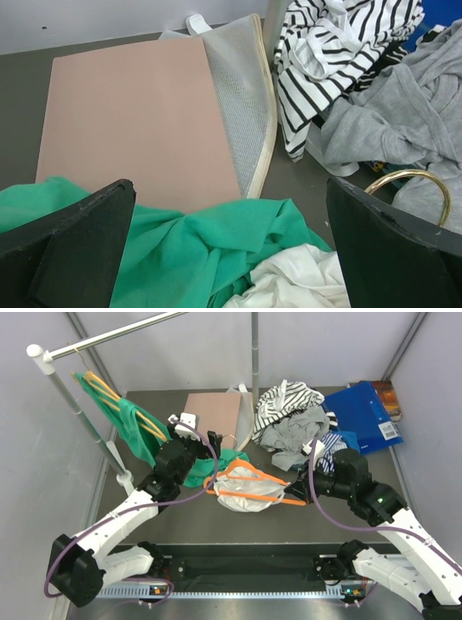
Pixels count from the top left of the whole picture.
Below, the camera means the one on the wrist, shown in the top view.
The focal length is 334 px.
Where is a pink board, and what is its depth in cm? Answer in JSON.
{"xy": [133, 123], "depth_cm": 45.0}
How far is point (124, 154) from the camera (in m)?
0.424
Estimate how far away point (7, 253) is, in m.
0.068
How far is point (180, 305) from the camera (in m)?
0.277
